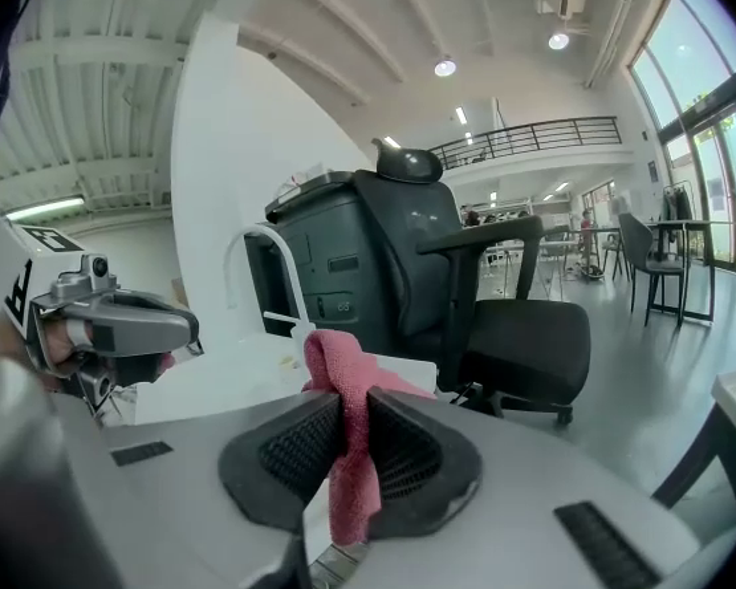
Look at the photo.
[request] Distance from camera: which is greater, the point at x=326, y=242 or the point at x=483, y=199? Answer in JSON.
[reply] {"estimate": "point at x=483, y=199"}
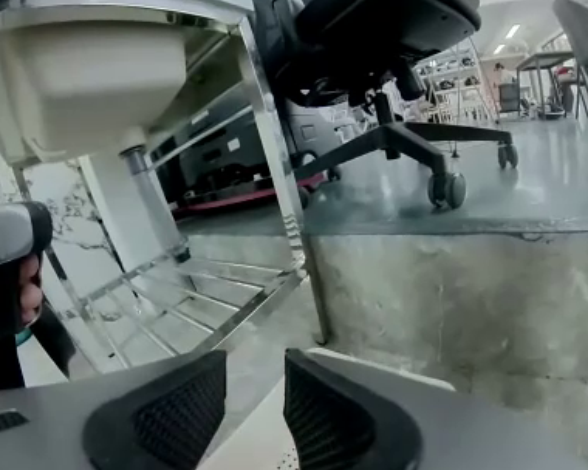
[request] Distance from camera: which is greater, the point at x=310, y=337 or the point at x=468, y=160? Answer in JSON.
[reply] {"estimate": "point at x=468, y=160"}
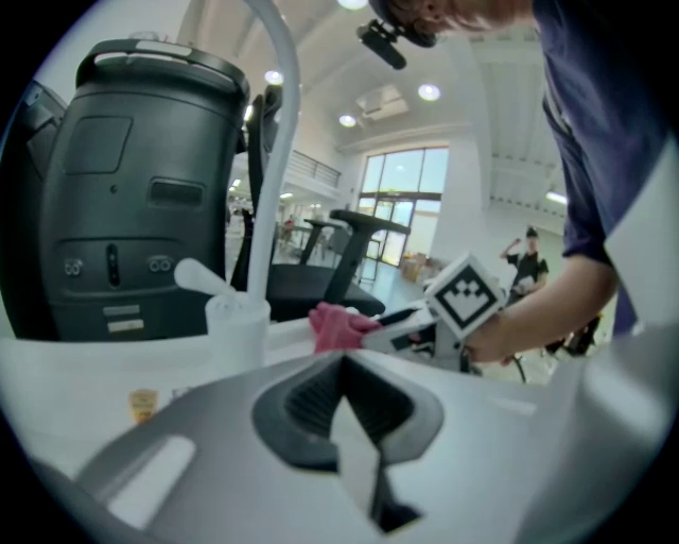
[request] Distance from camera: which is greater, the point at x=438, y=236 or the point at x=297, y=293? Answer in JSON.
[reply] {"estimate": "point at x=438, y=236"}
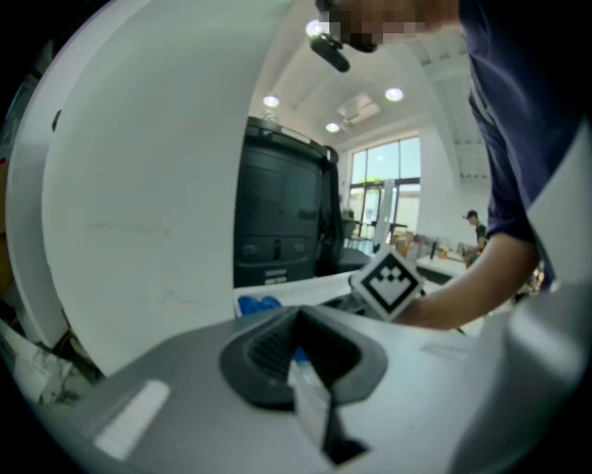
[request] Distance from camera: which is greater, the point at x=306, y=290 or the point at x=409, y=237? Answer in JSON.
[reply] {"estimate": "point at x=409, y=237"}
